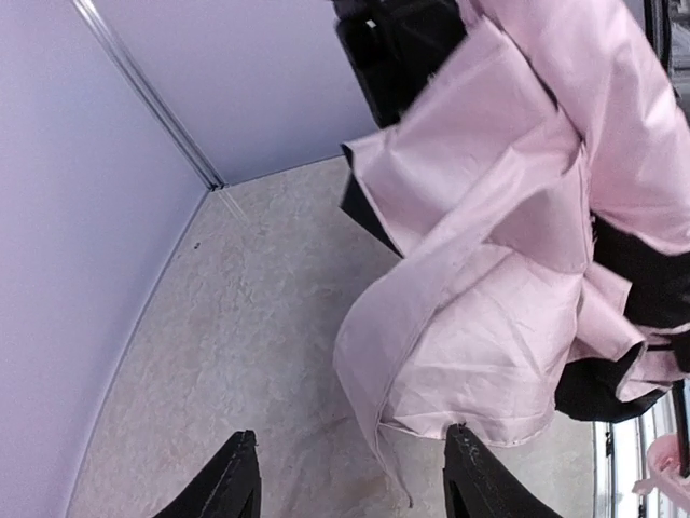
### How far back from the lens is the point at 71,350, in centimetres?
Estimated at 53.7cm.

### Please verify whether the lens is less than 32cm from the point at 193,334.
no

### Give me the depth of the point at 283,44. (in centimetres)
Close to 62.6cm.

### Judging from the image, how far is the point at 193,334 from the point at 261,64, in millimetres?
Roughly 514mm.

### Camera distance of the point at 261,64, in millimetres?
Somewhere near 665mm.

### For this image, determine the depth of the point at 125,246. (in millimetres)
Roughly 677mm from the viewpoint.

